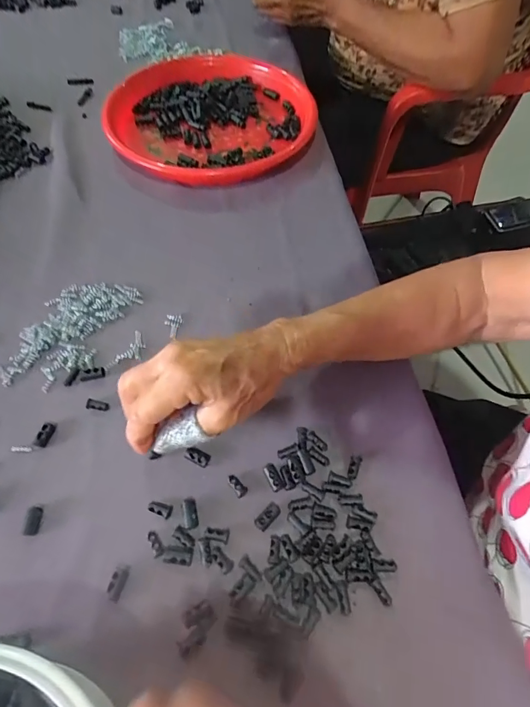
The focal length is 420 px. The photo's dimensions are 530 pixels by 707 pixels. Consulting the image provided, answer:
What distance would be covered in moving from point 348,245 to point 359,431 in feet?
0.626

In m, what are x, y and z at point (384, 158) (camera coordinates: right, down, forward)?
(0.208, -0.338, 0.723)

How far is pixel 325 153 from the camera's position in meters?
0.505

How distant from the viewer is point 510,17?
53.7cm

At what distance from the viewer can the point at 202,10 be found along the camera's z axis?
66.5cm

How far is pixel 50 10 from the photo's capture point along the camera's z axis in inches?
26.58

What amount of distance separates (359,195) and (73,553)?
73.7 cm

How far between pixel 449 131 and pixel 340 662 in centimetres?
75.7

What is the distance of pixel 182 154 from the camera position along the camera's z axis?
1.580ft

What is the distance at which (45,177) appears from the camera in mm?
466

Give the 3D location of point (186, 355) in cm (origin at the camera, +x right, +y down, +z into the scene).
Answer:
(-5.1, 0.1, 26.8)

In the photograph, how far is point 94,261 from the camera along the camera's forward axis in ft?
1.329

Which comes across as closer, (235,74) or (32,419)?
(32,419)

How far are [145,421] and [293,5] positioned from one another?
625mm

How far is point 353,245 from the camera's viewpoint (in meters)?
0.416

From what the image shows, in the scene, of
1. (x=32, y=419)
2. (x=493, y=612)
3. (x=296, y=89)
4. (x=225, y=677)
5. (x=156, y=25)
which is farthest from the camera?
(x=156, y=25)

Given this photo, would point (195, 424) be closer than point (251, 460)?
Yes

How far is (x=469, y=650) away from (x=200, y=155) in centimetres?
51.8

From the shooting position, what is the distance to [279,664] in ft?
0.815

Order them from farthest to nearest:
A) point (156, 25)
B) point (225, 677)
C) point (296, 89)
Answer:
1. point (156, 25)
2. point (296, 89)
3. point (225, 677)

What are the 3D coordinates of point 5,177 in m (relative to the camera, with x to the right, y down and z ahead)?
(-0.289, -0.197, 0.466)

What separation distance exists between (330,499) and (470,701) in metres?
0.137

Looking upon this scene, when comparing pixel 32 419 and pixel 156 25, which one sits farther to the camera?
pixel 156 25
